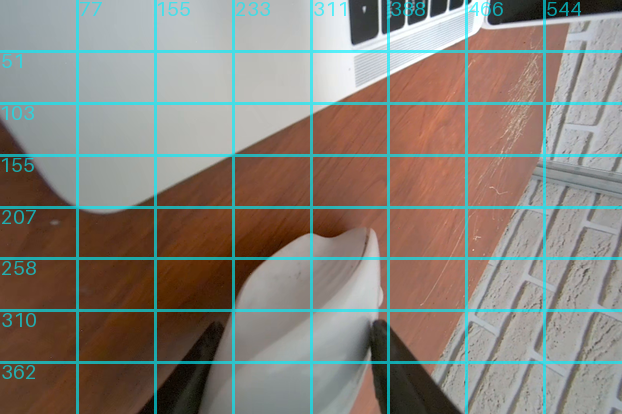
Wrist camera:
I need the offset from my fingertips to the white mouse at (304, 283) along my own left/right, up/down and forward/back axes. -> 0.000 m right, then 0.023 m up, then 0.003 m forward
